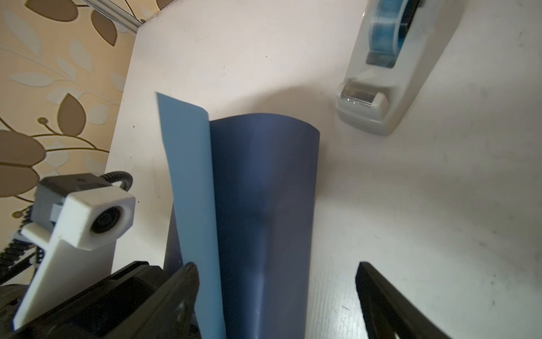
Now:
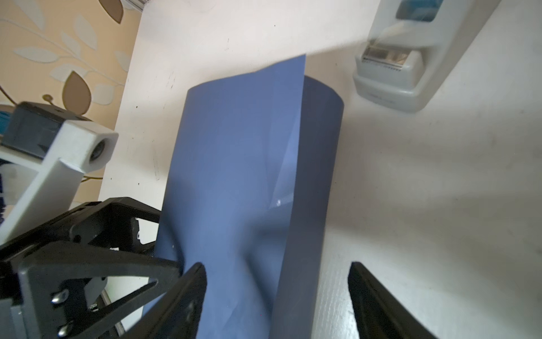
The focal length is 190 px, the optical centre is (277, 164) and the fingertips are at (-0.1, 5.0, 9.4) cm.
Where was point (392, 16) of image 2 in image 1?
[363, 61]
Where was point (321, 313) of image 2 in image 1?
[317, 310]
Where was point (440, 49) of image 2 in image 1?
[400, 89]
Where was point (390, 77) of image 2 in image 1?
[363, 110]
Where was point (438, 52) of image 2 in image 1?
[399, 92]
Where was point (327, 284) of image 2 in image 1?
[322, 284]
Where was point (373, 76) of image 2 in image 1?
[350, 108]
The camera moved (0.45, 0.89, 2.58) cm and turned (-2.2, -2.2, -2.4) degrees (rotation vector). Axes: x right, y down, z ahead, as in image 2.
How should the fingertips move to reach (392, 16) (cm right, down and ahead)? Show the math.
In image 1: (363, 61)
Lens distortion: small
With the camera's turn undone = (363, 61) rotated by (2.2, 2.2, 2.4) degrees = (379, 53)
Disparity in y = 53 - 16 = 37 px
Pixels from centre = 53 - 164 = -111 px
Depth = (focal length * move down - pixels from centre * move ahead) / disparity = (190 * 0.89 - (-111) * 2.58) / 37 = (169.1 - (-286.38)) / 37 = 455.48 / 37 = 12.3 cm
Right of the camera ≈ 7.4 cm
Down from the camera ≈ -9.1 cm
From the fingertips = (right, down, depth) - fingertips = (7.4, -9.1, 12.3) - (-0.1, 5.0, 9.4) = (7.5, -14.1, 2.9) cm
Between the fingers? no
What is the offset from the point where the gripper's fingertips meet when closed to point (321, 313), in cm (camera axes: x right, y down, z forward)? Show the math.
In image 1: (317, 310)
Lens distortion: small, but non-square pixels can throw off triangulation
Depth by eye ≈ 15.3 cm
Right of the camera ≈ 3.5 cm
Down from the camera ≈ 11.3 cm
From the fingertips = (right, down, depth) - fingertips = (3.5, 11.3, 15.3) - (-0.1, 5.0, 9.4) = (3.6, 6.3, 5.9) cm
Between the fingers? no
